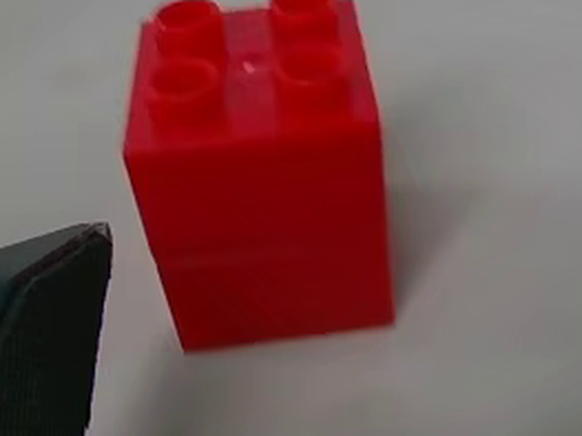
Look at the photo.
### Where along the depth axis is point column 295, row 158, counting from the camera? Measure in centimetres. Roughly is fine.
Roughly 10 cm.

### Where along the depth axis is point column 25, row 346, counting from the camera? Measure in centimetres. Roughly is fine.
Roughly 7 cm.

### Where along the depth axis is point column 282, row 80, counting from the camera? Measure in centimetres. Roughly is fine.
Roughly 10 cm.

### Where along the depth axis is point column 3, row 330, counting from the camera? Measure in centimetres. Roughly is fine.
Roughly 7 cm.

